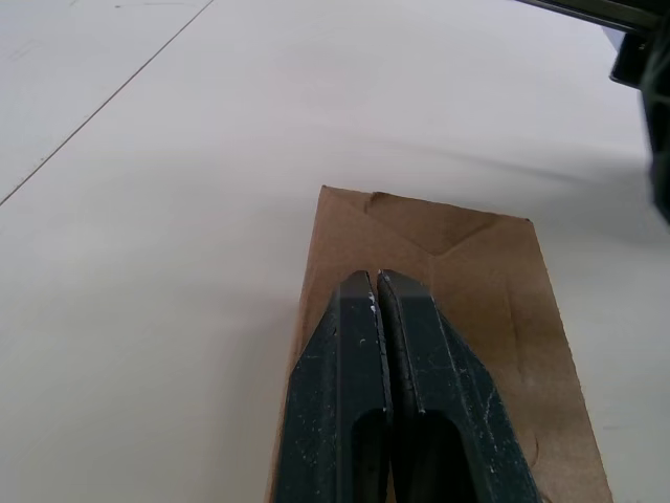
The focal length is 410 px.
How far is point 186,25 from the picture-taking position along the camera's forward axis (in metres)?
0.364

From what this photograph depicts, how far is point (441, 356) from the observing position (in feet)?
0.209

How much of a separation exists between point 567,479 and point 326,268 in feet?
0.232

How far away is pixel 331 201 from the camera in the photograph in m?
0.121

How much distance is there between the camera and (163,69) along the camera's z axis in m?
0.307

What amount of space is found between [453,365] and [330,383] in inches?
0.75

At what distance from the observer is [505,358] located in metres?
0.099

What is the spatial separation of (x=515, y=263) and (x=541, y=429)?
4.5 centimetres

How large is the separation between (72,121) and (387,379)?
28.0cm

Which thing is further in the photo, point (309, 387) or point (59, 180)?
point (59, 180)

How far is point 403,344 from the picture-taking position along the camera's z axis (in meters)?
0.065

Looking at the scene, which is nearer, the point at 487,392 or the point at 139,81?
the point at 487,392

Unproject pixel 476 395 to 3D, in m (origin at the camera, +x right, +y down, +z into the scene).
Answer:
(0.021, 0.021, 0.060)

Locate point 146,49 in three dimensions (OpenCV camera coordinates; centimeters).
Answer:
(-15.1, -16.0, 32.6)

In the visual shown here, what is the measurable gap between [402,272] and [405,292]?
1.30 inches

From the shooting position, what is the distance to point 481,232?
4.86 inches

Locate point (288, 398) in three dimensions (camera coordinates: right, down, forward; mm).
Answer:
(-7, 22, 62)

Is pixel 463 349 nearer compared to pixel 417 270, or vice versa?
pixel 463 349

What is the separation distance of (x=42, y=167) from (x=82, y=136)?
0.106 feet

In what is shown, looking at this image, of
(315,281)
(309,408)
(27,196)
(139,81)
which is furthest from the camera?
(139,81)

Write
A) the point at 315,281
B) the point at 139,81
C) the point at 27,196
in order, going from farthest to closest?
the point at 139,81, the point at 27,196, the point at 315,281

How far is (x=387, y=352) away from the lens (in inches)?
2.71

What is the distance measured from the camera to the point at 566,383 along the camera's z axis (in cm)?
9.6
